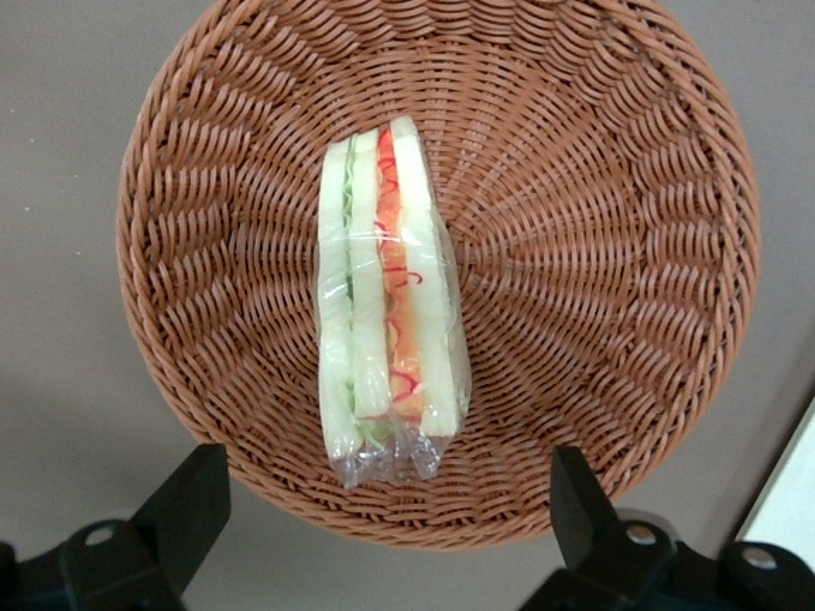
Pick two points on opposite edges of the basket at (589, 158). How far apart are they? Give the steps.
Real size ≈ 28.8 cm
Edge pixels: (117, 241), (757, 241)
Size in pixels = 757 - 117 = 640 px
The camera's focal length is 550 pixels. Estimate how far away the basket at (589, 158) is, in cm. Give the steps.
Distance = focal length × real size / size in pixels = 550 × 28.8 / 640 = 24.8 cm
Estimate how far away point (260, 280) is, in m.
0.30
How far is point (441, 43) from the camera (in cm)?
26.7
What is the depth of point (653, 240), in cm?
27.9
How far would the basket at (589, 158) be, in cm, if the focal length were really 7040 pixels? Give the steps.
Distance = focal length × real size / size in pixels = 7040 × 28.8 / 640 = 316.8 cm
